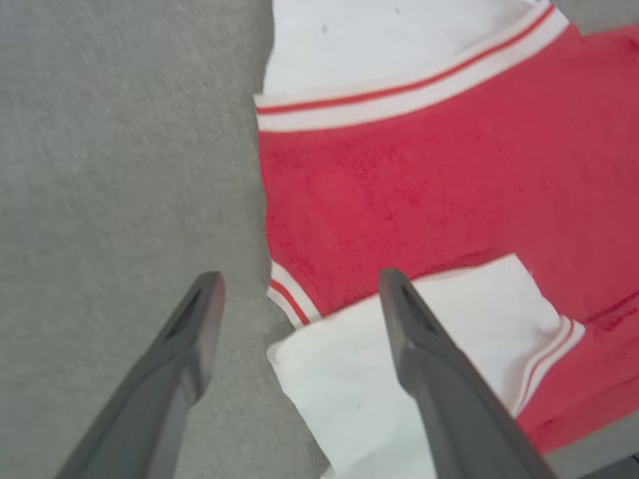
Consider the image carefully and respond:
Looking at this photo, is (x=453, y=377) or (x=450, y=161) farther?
(x=450, y=161)

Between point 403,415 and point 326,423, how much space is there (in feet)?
0.125

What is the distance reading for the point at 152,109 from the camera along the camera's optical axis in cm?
18.1

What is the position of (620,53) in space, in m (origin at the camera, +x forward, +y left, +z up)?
(0.206, -0.165, 0.102)

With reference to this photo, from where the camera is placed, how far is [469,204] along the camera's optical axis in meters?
0.200

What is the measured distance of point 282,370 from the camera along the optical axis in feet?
0.627

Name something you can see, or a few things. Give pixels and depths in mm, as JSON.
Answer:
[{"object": "garment", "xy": [518, 147], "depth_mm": 201}]

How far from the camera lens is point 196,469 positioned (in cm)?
20.5

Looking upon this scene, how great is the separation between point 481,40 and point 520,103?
3.8 centimetres

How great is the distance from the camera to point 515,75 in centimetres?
19.7

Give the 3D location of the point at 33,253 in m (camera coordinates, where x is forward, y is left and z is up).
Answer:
(0.178, 0.135, -0.007)

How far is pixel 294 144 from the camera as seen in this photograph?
0.186m

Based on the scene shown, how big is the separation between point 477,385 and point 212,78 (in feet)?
0.569

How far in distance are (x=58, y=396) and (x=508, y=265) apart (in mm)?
232

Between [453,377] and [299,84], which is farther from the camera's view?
[299,84]

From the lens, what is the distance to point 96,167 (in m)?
0.179

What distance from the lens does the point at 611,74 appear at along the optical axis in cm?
20.5
